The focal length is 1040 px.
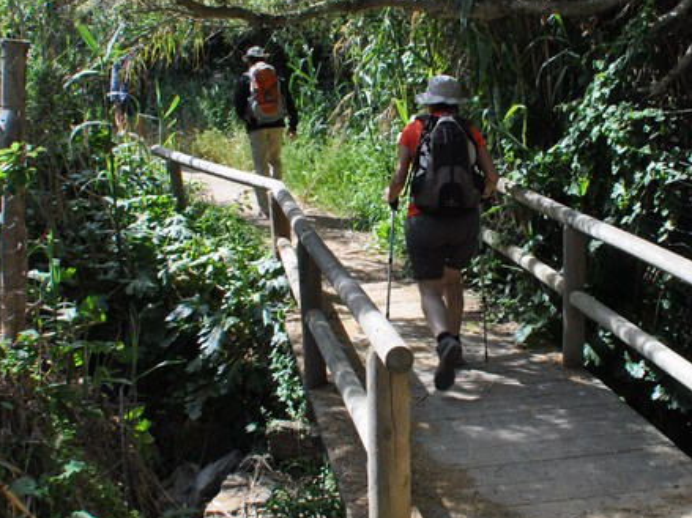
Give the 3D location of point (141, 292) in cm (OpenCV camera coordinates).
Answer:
(-143, 23, 738)

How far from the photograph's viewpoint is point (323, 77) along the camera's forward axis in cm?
1864

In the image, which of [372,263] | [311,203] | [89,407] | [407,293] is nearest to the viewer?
[89,407]

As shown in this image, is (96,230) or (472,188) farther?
(96,230)

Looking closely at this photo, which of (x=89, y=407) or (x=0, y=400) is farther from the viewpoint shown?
(x=89, y=407)

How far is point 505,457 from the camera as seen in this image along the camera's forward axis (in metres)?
4.55

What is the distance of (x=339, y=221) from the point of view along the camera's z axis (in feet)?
35.6

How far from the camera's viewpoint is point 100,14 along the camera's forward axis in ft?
25.7

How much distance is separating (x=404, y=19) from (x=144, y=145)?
8.73 feet

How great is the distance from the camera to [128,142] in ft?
31.8

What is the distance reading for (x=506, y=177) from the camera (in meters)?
6.70

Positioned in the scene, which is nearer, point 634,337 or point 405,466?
point 405,466

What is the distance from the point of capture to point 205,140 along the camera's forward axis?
1554 centimetres

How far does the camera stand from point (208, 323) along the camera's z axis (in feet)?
22.8

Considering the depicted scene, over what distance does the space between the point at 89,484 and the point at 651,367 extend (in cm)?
329

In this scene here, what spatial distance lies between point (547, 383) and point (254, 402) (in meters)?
2.17

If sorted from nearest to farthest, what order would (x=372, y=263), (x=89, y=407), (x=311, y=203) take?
1. (x=89, y=407)
2. (x=372, y=263)
3. (x=311, y=203)

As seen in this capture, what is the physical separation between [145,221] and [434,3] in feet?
9.45

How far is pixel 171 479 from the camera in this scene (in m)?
6.71

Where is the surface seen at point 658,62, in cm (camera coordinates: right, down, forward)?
(200, -127, 652)

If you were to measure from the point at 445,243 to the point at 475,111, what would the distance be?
7.32ft

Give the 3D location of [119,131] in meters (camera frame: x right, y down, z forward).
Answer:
(-2.13, -1.20, 9.88)

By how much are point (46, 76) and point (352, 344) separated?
2376 millimetres
